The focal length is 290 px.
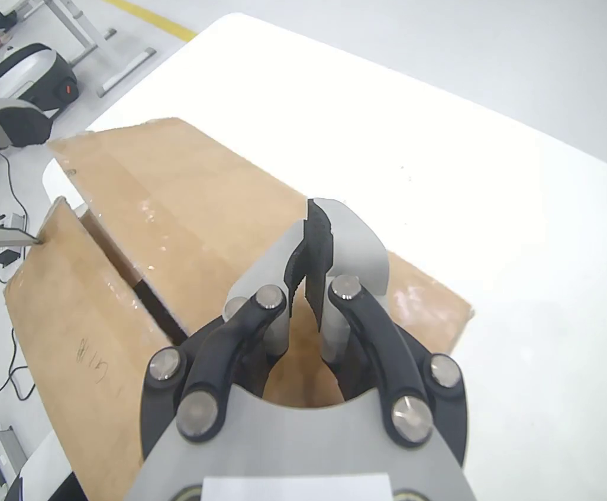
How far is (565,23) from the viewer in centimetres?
109.2

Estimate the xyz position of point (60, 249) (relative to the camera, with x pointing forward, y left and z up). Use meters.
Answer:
(0.233, 0.203, 0.000)

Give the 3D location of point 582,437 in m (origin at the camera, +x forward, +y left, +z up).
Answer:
(0.244, -0.257, -0.175)

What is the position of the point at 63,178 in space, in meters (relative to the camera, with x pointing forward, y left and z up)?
(0.568, 0.501, 0.147)

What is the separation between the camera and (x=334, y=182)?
1.301 feet

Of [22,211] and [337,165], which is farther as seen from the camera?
[22,211]

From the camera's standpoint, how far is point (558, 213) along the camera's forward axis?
305 millimetres

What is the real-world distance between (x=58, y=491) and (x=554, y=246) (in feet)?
3.400

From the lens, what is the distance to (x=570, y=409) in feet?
0.831

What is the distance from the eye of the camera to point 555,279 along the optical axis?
0.944ft

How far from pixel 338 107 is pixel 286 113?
0.089m

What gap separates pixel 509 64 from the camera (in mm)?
1098

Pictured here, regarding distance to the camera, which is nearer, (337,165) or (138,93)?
(337,165)

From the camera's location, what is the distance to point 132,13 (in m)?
2.095

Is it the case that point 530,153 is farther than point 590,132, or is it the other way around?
point 590,132

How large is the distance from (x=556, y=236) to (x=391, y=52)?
1371 mm

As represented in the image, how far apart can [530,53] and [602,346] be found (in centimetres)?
146.0

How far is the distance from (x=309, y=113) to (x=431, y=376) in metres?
0.462

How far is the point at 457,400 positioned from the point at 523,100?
4.710ft

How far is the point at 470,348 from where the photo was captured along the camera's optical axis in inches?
11.51

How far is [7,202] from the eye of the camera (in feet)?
5.332

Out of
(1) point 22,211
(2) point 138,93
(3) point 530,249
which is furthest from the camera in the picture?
(1) point 22,211

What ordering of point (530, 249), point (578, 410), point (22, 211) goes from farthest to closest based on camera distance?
point (22, 211), point (530, 249), point (578, 410)
